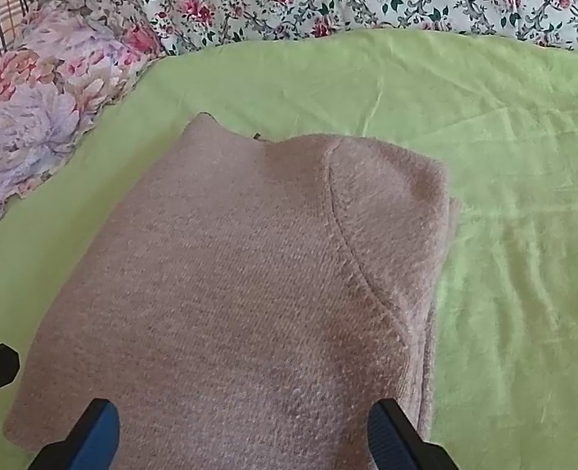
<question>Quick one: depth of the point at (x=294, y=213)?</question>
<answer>22.5 cm.</answer>
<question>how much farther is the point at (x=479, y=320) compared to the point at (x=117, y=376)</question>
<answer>5.0 cm.</answer>
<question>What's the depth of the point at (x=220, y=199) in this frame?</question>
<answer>24.2 cm.</answer>
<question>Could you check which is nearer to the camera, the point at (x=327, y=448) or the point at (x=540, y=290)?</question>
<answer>The point at (x=327, y=448).</answer>
